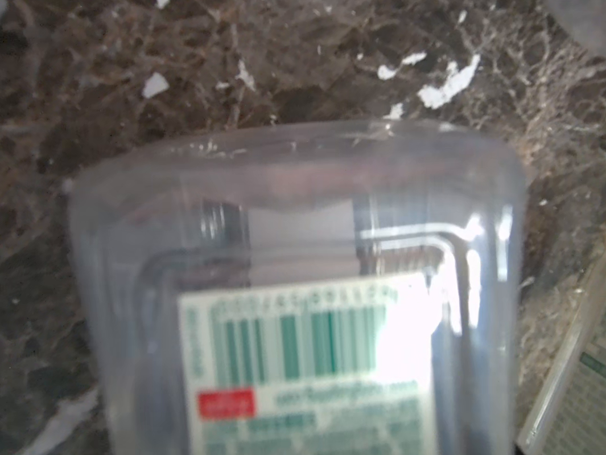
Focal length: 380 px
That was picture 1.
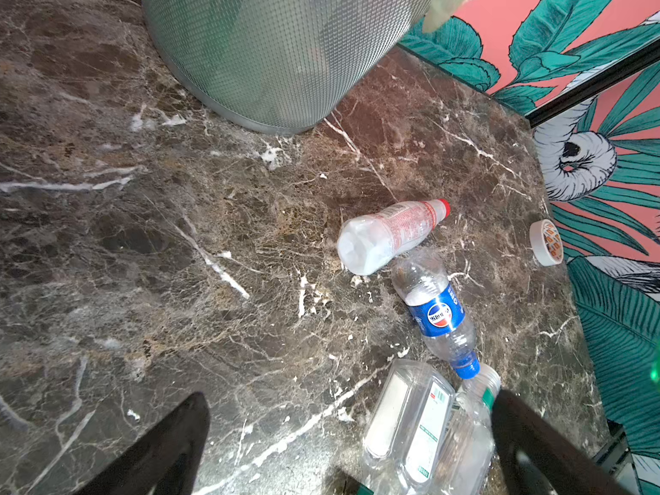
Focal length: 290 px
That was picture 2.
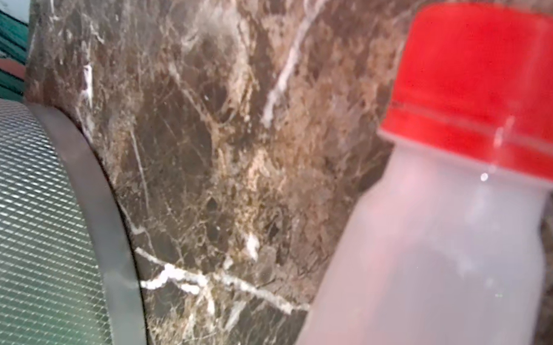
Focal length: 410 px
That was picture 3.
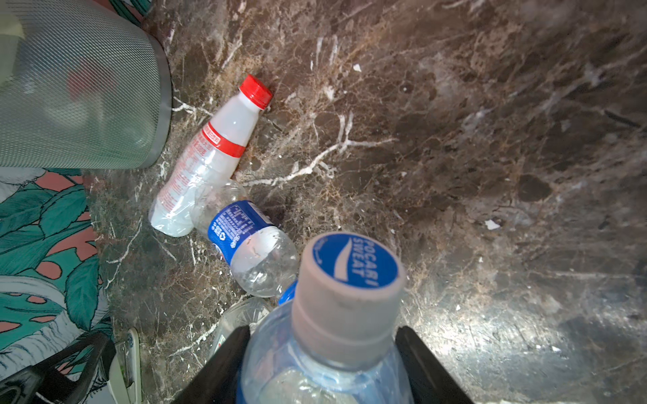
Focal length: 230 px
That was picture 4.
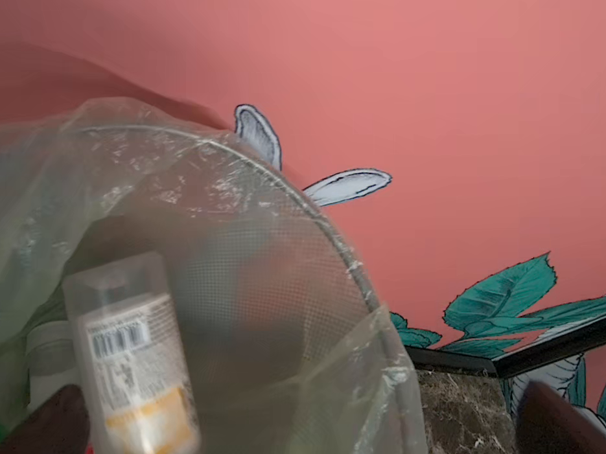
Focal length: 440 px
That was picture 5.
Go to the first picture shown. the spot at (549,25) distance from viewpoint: 10 cm
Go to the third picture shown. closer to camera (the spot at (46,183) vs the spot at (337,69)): the spot at (337,69)
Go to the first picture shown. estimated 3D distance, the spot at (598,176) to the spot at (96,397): 16 cm
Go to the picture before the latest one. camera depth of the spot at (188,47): 33 cm
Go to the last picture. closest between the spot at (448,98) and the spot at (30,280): the spot at (30,280)
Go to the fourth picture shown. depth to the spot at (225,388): 7 cm
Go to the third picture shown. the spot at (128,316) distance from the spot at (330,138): 16 cm
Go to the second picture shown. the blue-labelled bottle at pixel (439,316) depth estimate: 32 cm
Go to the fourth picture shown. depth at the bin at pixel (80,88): 27 cm
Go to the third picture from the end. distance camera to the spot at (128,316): 22 cm
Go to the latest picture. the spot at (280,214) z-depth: 29 cm
